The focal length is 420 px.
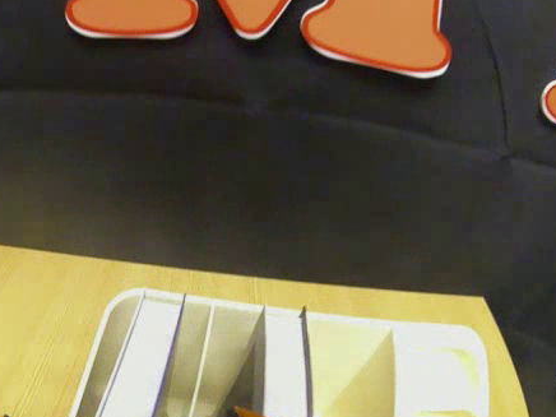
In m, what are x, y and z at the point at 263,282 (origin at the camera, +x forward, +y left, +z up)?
(0.595, 0.019, -0.120)

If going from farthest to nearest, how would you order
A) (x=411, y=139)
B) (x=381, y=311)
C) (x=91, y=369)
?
(x=381, y=311), (x=411, y=139), (x=91, y=369)

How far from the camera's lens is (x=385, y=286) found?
0.660m

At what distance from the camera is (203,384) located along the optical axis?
37.6 cm

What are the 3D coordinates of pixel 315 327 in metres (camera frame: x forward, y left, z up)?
(0.344, -0.037, -0.111)

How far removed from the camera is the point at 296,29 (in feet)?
1.127

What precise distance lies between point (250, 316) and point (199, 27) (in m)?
0.282

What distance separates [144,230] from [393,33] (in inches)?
16.22

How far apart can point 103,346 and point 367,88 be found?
0.359 m

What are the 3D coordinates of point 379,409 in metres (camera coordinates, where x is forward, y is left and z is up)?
(0.310, -0.103, -0.182)

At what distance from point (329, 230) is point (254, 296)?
0.146 meters

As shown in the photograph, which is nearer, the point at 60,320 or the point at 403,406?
the point at 403,406

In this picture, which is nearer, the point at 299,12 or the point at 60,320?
the point at 299,12

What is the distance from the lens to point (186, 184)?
478 mm

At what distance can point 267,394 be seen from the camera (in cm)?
20.8

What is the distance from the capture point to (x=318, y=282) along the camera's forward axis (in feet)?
2.077

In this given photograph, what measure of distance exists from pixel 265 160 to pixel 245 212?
0.093 meters

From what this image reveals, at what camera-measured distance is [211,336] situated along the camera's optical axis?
34.0cm

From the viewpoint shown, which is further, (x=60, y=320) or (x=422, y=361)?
(x=60, y=320)

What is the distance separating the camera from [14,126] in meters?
0.386

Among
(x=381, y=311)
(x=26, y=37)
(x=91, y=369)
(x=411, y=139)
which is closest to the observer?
(x=91, y=369)

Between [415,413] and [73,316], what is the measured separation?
0.413 m

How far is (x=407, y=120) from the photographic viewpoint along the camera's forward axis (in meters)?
0.422
